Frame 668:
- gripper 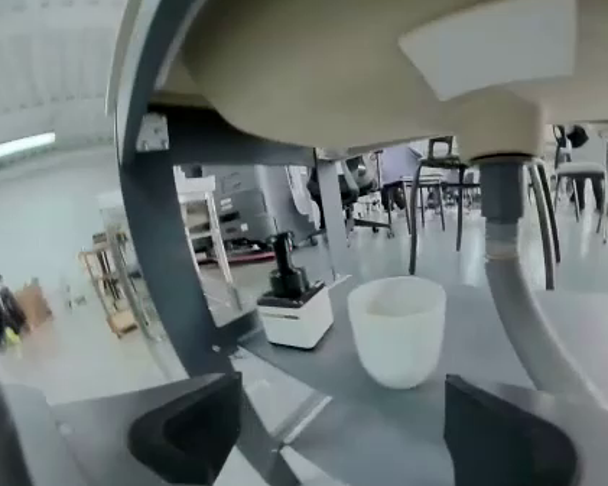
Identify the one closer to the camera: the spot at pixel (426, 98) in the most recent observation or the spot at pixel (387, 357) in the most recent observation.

the spot at pixel (426, 98) in the most recent observation

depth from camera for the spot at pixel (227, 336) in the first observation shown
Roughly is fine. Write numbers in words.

two hundred ninety-seven millimetres

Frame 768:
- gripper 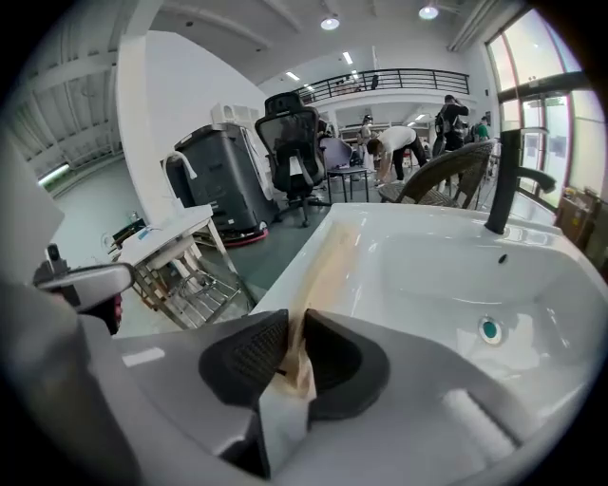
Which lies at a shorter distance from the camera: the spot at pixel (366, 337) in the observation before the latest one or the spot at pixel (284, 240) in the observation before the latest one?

the spot at pixel (366, 337) in the observation before the latest one

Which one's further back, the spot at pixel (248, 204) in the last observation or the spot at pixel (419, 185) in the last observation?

the spot at pixel (248, 204) in the last observation

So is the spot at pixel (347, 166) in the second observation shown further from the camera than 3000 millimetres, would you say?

no

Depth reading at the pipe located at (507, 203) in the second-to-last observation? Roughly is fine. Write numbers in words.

one hundred twenty-seven millimetres

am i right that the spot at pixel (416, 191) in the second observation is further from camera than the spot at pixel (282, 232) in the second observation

no

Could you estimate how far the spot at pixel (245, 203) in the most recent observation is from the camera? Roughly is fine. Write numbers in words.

one thousand one hundred twelve millimetres

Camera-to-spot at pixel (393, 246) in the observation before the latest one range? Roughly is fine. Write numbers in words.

one thousand two hundred eighteen millimetres

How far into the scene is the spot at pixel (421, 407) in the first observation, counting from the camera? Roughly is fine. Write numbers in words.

one hundred thirty-three millimetres

